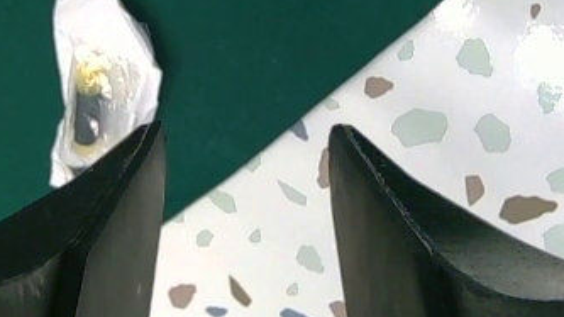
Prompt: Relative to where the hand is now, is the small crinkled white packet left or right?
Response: left

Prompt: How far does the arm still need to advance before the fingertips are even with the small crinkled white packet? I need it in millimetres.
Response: 91 millimetres

